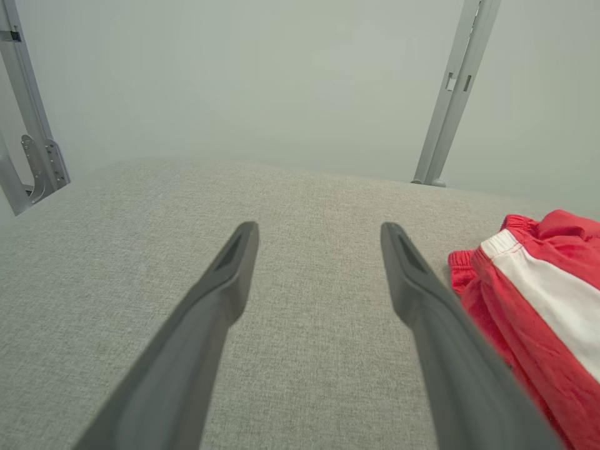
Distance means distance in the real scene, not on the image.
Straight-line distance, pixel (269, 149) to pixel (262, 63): 19.9cm.
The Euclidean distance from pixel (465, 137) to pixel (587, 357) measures 70.3cm.
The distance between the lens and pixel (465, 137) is 73.1cm.
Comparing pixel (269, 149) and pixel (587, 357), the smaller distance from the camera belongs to pixel (587, 357).
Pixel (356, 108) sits 70.8cm from the camera.
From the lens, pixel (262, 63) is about 67.1cm away.
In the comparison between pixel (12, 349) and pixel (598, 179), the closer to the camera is pixel (12, 349).
